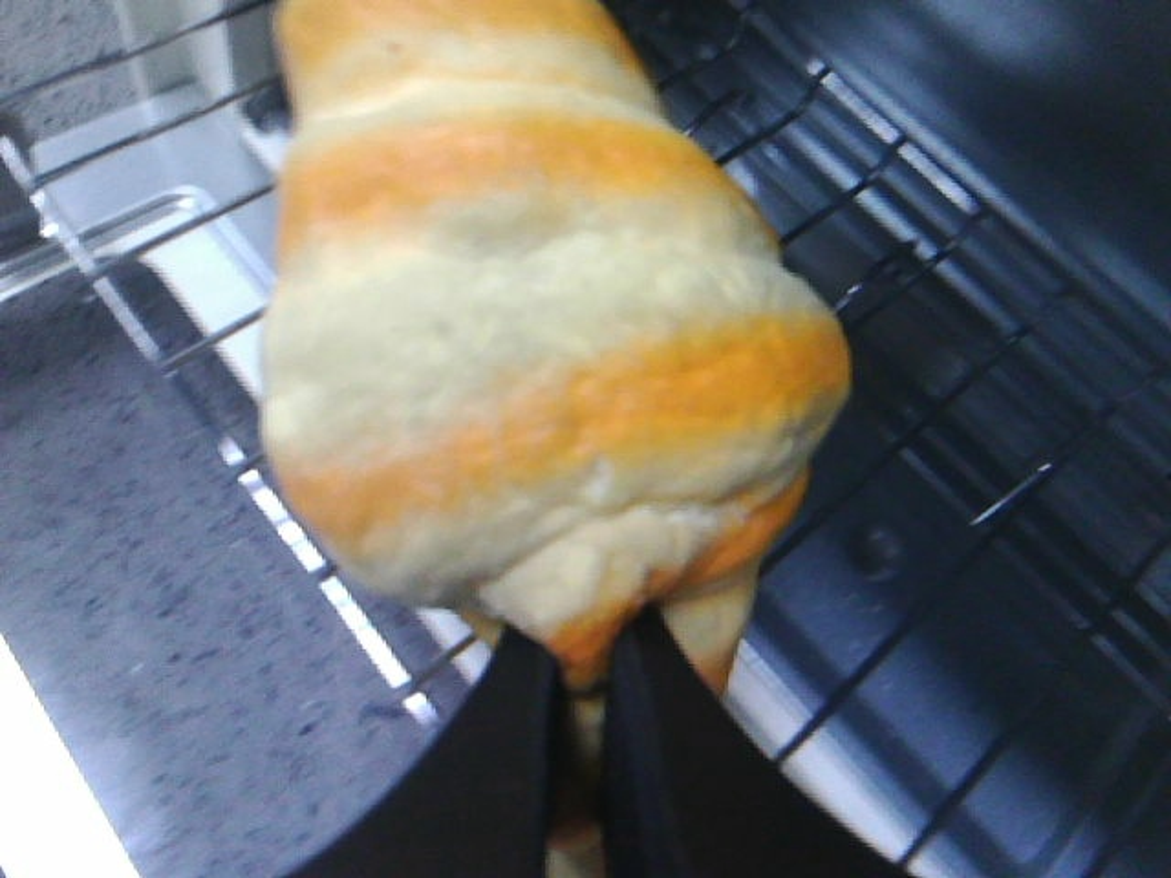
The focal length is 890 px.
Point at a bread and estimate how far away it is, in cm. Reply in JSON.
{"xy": [555, 379], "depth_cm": 8.9}
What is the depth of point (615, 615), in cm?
9.3
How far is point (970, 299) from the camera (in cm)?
26.0
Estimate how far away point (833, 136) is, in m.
0.276
